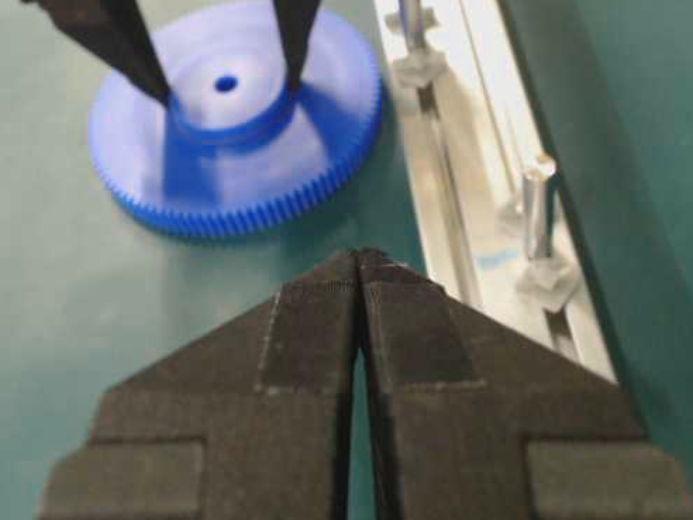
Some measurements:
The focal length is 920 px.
Prompt: Pixel (688, 240) and pixel (528, 406): which is further from the camera?
Response: My answer is pixel (688, 240).

Prompt: From where the camera sits, does pixel (588, 502) lie nearer than pixel (40, 300)?
Response: Yes

Prompt: What's the range from the camera to pixel (286, 172) in cm?
Response: I'd say 41.5 centimetres.

Prompt: What's the distance to pixel (617, 159) from the camera position in cm?
Response: It's 40.6 centimetres away.

